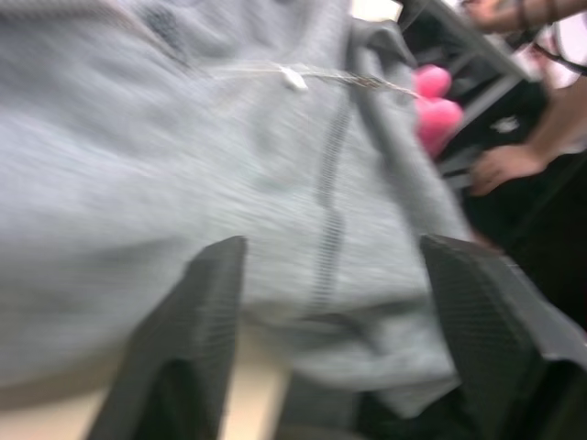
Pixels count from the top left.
Relative to the camera, the surface at [404, 60] sits at a depth of twenty-eight centimetres.
Relative to the camera, the surface at [452, 268] sits at a depth of eight centimetres.
Relative to the camera, the surface at [532, 302] sits at a depth of seven centimetres.
